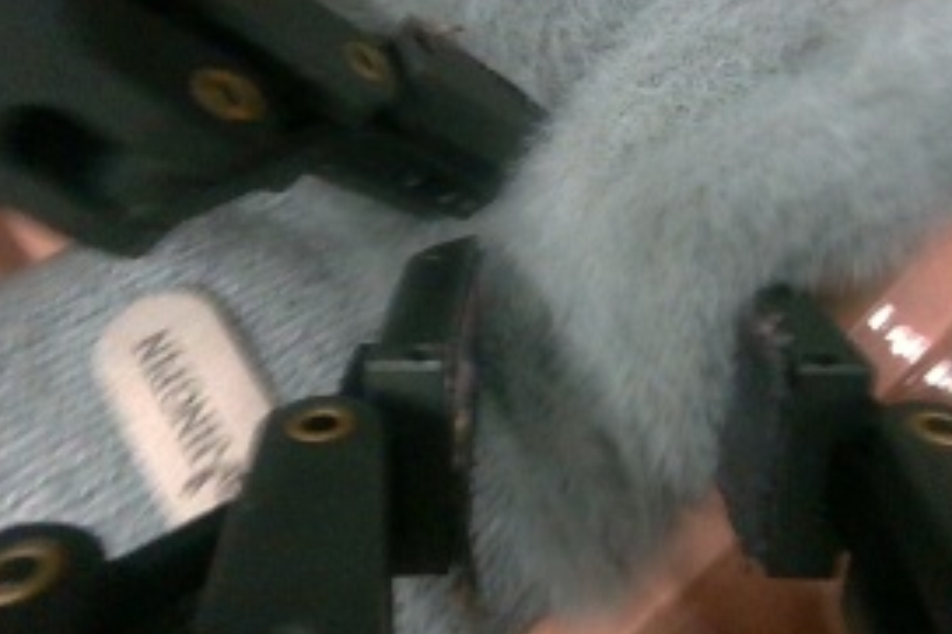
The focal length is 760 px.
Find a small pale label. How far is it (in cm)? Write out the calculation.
Position in the image: (187, 401)
Edges: (124, 429), (250, 366)
Apparent size = √((250 - 124)² + (429 - 366)²) = 141 px
Real size ≈ 2.1 cm
Depth = focal length × real size / apparent size = 760 × 2.1 / 141 = 11.3 cm
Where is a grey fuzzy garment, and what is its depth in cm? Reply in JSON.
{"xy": [803, 78], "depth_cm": 9.5}
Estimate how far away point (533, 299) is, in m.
0.118
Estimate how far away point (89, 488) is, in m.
0.109
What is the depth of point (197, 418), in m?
0.112
